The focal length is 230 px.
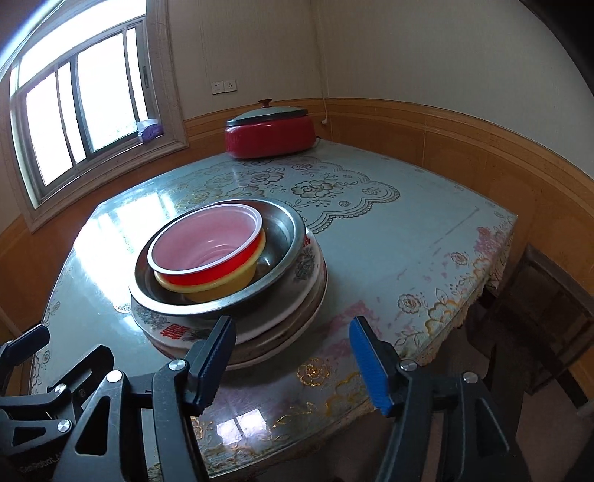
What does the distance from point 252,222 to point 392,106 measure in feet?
4.668

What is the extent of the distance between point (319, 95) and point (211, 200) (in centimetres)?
159.8

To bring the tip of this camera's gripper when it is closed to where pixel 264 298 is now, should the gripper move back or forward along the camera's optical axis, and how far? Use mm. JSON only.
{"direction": "forward", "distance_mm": 50}

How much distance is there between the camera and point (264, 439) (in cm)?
13.1

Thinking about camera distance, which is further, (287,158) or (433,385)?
(287,158)

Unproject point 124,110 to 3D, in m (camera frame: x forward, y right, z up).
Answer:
(0.959, -1.110, 0.984)

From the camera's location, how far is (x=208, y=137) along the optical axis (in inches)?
50.71

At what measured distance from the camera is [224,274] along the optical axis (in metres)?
0.178

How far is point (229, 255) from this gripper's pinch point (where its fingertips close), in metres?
0.077

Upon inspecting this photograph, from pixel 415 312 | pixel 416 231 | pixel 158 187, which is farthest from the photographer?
pixel 158 187

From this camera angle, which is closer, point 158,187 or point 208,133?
point 158,187

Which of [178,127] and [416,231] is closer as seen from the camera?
[416,231]

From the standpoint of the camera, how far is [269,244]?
0.241 meters

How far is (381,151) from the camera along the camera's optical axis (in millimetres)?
1371

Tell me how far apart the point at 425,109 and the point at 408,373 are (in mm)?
1403

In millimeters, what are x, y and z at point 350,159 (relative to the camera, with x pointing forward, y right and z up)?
(610, 167, 290)

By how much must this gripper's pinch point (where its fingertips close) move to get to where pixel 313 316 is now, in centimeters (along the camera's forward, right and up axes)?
(5.6, 1.6, -1.1)

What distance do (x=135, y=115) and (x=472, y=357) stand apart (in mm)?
2429

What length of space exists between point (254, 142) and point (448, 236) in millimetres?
599

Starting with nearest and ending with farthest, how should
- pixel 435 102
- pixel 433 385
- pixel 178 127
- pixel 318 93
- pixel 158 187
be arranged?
pixel 433 385, pixel 158 187, pixel 435 102, pixel 178 127, pixel 318 93

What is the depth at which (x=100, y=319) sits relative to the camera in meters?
0.228

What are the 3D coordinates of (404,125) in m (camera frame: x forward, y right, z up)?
(1.103, 0.677, 0.815)

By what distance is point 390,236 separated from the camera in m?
0.306

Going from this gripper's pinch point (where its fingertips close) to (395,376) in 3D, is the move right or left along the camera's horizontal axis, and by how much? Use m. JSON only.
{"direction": "right", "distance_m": 0.036}

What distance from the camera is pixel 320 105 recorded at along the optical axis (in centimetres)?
154.0

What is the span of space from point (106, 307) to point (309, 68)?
1.903 m

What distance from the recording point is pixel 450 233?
296 millimetres
